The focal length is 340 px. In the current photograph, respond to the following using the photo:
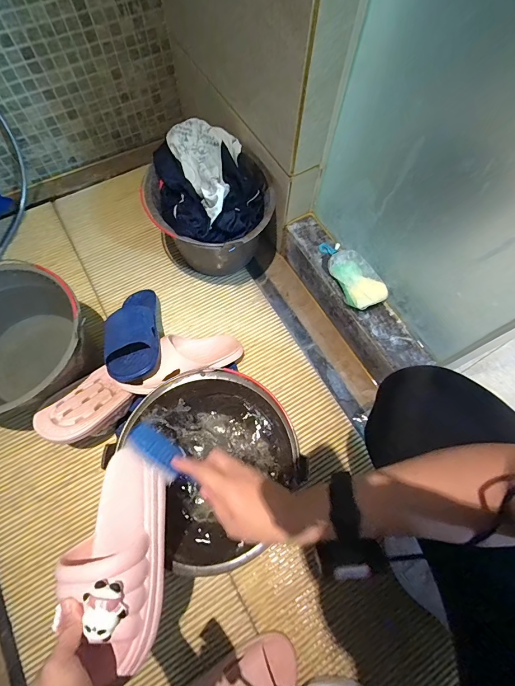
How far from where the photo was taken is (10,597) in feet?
1.873

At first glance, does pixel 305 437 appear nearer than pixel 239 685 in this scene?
No

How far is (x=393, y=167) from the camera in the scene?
527 mm

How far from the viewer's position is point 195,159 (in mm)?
706

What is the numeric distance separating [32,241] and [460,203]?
931 mm

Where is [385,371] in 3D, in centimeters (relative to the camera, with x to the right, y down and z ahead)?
(26.3, 5.9, 68.7)

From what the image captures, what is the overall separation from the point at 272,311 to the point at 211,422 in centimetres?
32.2

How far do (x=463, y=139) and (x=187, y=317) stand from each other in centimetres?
59.4

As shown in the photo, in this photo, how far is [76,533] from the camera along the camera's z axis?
622 mm

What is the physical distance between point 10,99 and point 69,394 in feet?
2.281

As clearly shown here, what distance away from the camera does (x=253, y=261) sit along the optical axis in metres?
0.864

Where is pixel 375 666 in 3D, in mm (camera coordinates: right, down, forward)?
(194, 529, 548)

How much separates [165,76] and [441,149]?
79.5cm

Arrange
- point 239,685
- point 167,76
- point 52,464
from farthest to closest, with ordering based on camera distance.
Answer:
point 167,76 → point 52,464 → point 239,685

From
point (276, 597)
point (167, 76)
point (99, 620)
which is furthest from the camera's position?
point (167, 76)

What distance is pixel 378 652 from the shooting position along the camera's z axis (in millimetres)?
556

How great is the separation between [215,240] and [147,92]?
54.8 centimetres

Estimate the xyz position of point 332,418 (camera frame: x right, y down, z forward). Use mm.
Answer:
(160, 160, 711)

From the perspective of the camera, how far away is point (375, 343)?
0.678m

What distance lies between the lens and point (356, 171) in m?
0.589

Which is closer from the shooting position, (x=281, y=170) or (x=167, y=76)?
(x=281, y=170)

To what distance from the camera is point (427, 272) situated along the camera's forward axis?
0.570 m

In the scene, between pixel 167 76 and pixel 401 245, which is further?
pixel 167 76
